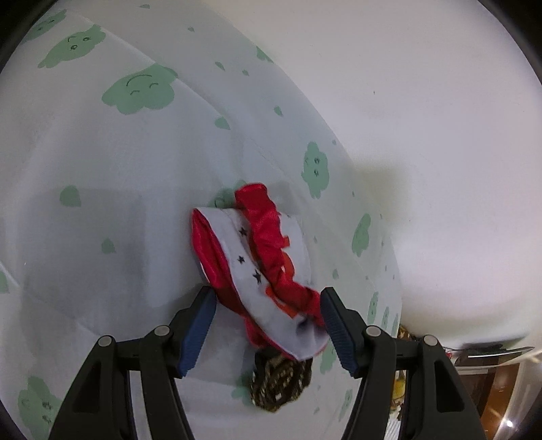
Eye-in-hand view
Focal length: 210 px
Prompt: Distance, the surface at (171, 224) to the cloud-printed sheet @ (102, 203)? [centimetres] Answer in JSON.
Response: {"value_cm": 4.4}

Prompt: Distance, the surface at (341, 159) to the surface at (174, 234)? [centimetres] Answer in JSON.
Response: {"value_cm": 22.9}

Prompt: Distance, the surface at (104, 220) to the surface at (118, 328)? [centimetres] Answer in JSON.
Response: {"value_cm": 5.8}

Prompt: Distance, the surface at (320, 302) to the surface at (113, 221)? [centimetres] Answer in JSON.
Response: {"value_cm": 12.1}

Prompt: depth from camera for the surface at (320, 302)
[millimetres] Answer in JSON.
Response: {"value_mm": 107}

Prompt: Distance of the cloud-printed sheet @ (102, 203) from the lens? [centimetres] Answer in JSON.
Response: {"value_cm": 8.4}

